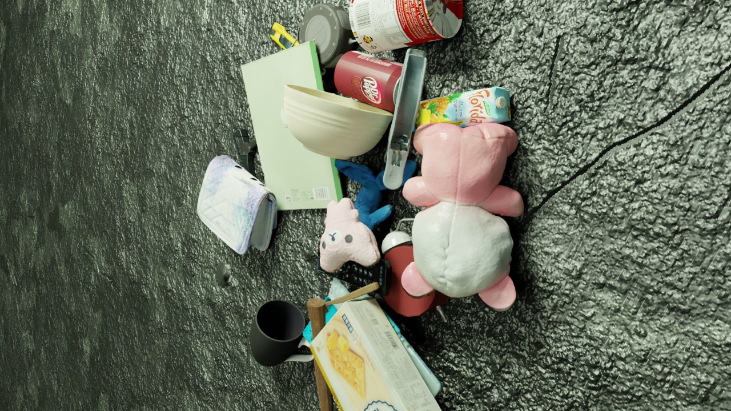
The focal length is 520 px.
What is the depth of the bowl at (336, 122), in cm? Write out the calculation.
Edges: (281, 108), (381, 138)
True size ≈ 14.1 cm
Apparent size = √((381 − 281)² + (138 − 108)²) = 104 px
Distance from the camera = focal length × true size / apparent size = 520 × 14.1 / 104 = 70.5 cm
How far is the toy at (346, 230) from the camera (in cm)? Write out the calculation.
Edges: (332, 200), (332, 273)
True size ≈ 9.5 cm
Apparent size = 273 − 200 = 73 px
Distance from the camera = focal length × true size / apparent size = 520 × 9.5 / 73 = 67.7 cm
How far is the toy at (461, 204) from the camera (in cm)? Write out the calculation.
Edges: (498, 123), (493, 309)
True size ≈ 21.5 cm
Apparent size = √((498 − 493)² + (309 − 123)²) = 186 px
Distance from the camera = focal length × true size / apparent size = 520 × 21.5 / 186 = 60.1 cm
